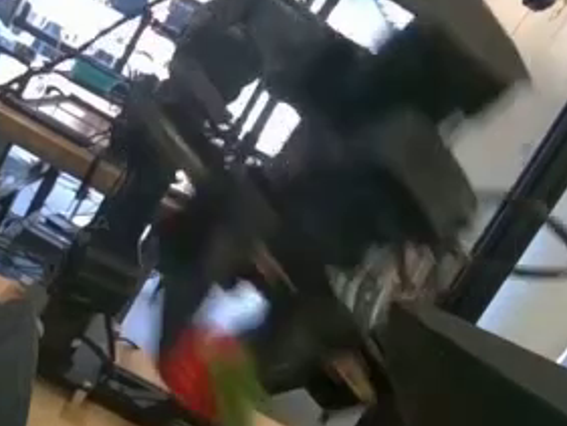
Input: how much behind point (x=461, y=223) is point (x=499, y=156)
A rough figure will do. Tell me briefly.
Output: About 3.77 m further away.
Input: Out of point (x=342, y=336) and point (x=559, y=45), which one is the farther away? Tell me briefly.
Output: That's point (x=559, y=45).
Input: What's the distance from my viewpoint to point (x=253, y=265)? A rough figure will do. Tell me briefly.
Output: 0.28 m from the camera.
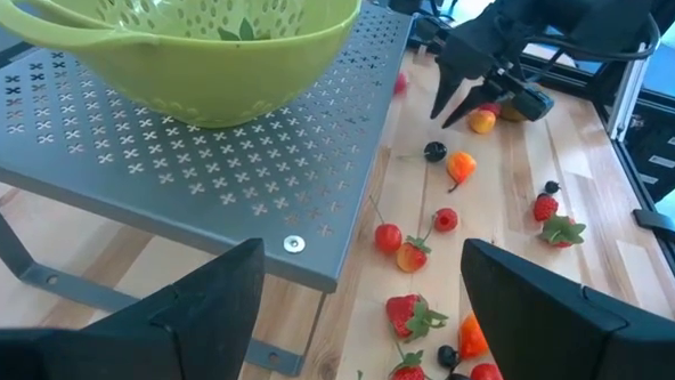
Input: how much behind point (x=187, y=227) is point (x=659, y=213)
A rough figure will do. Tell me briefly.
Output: About 0.29 m further away.
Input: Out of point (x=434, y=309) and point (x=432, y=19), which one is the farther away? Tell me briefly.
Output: That's point (x=432, y=19).
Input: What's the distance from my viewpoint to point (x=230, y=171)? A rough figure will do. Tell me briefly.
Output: 0.17 m from the camera.
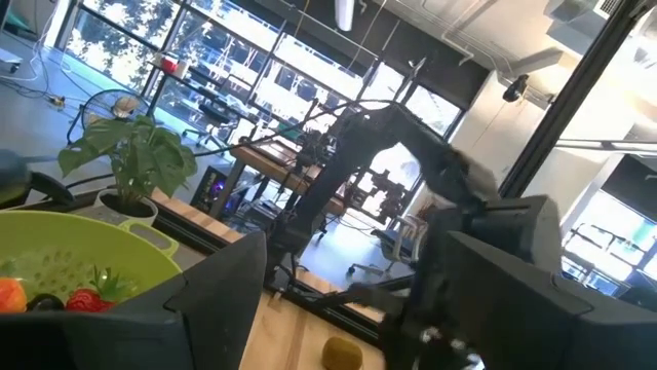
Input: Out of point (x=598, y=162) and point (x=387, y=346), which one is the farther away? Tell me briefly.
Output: That's point (x=598, y=162).
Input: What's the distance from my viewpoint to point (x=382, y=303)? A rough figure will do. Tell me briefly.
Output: 0.30 m from the camera.
